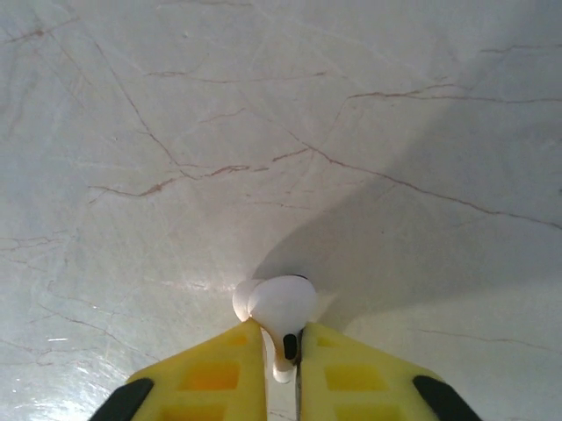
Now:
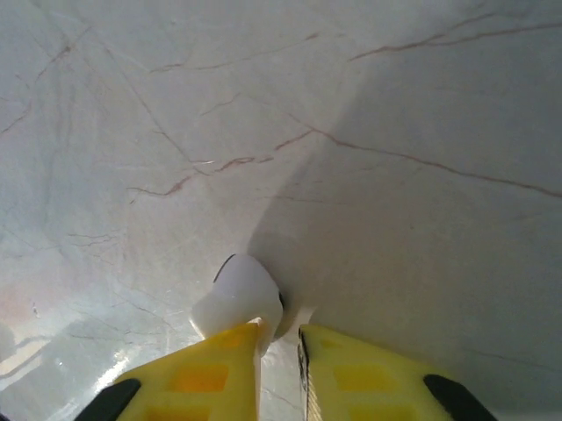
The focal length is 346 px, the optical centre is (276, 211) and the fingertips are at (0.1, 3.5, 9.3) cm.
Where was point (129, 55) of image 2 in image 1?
[124, 54]
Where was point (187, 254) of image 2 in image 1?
[154, 258]
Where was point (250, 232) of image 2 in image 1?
[233, 235]
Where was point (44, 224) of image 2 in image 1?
out of view
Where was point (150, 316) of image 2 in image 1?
[87, 328]
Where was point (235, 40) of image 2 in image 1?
[248, 64]
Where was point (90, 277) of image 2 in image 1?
[4, 288]
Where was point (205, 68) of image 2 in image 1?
[212, 82]
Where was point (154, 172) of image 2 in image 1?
[129, 171]
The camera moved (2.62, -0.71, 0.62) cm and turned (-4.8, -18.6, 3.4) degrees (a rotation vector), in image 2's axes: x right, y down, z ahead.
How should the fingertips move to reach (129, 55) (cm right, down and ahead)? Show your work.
In image 1: (124, 54)
Lens distortion: small
With the camera's turn undone = (124, 54) rotated by (4.8, 18.6, -3.4) degrees = (233, 39)
Parallax in x = 233 - 129 = 104 px
Pixels from centre = 233 - 276 = -43 px
Depth = (focal length * move right - pixels from centre * move ahead) / parallax = (346 * 2.62 - (-43) * 0.62) / 104 = (906.52 - (-26.66)) / 104 = 933.18 / 104 = 9.0 cm
Right of the camera = (x - centre x) * depth / focal length = (129 - 276) * 9.0 / 346 = -3.8 cm
Down from the camera = (y - centre y) * depth / focal length = (55 - 211) * 9.0 / 346 = -4.1 cm
From the fingertips = (right, down, depth) - fingertips = (-3.8, -4.1, 9.0) - (0.1, 3.5, 9.3) = (-3.9, -7.6, -0.3) cm
Between the fingers? no
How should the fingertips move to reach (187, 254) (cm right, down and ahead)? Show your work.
In image 1: (154, 258)
Lens distortion: small
With the camera's turn undone = (154, 258) rotated by (4.8, 18.6, -3.4) degrees = (273, 230)
Parallax in x = 273 - 187 = 86 px
Pixels from centre = 273 - 276 = -3 px
Depth = (focal length * move right - pixels from centre * move ahead) / parallax = (346 * 2.62 - (-3) * 0.62) / 86 = (906.52 - (-1.86)) / 86 = 908.38 / 86 = 10.6 cm
Right of the camera = (x - centre x) * depth / focal length = (187 - 276) * 10.6 / 346 = -2.7 cm
Down from the camera = (y - centre y) * depth / focal length = (254 - 211) * 10.6 / 346 = 1.3 cm
From the fingertips = (right, down, depth) - fingertips = (-2.7, 1.3, 10.6) - (0.1, 3.5, 9.3) = (-2.8, -2.2, 1.3) cm
Between the fingers? no
